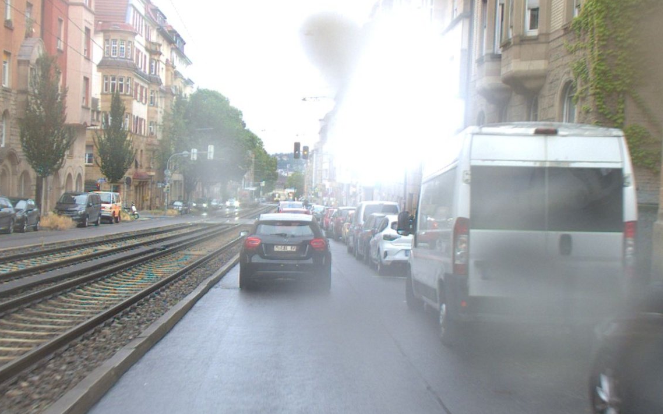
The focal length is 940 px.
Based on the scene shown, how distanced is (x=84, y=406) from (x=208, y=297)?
9965 mm

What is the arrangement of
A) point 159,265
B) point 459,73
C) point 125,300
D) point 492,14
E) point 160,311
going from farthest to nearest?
point 459,73, point 492,14, point 159,265, point 125,300, point 160,311

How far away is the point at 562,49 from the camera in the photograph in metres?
24.7

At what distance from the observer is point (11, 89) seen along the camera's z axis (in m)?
52.9

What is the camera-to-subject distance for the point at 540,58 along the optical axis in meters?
26.0

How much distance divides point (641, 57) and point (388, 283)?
7507 mm

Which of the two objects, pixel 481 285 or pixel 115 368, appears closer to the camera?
pixel 115 368

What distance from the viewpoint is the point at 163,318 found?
12.9m

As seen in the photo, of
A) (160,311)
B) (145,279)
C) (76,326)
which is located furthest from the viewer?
(145,279)

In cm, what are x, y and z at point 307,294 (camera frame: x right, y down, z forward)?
(-46, 162, 1823)

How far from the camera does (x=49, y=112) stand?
47533mm

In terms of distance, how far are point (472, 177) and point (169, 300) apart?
291 inches

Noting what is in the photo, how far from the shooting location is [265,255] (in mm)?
17203

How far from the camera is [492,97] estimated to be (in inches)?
1192

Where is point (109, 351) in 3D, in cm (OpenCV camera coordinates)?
(-230, 143, 963)

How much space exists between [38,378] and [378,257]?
16.0 meters

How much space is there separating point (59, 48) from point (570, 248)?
5876 cm

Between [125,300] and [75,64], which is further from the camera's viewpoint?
[75,64]

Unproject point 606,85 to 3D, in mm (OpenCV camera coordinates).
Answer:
(6197, -2621, 21578)

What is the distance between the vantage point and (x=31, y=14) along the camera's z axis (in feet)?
186

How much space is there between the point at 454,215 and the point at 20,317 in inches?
241

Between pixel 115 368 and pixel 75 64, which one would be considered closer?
pixel 115 368

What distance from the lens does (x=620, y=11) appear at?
70.5ft
